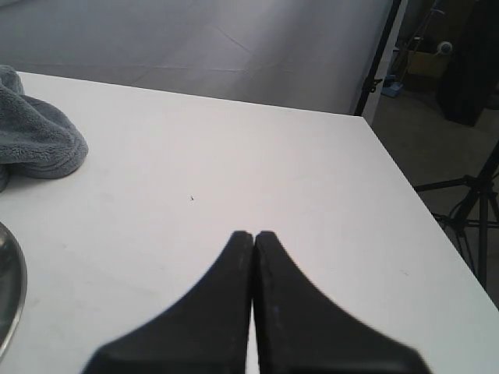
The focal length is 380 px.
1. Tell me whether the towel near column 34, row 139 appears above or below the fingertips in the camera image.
above
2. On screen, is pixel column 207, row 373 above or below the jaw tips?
below
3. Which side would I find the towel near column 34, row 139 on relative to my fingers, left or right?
left
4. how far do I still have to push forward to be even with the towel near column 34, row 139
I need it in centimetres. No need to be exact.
29
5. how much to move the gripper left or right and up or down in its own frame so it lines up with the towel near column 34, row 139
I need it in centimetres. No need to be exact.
left 22; down 4
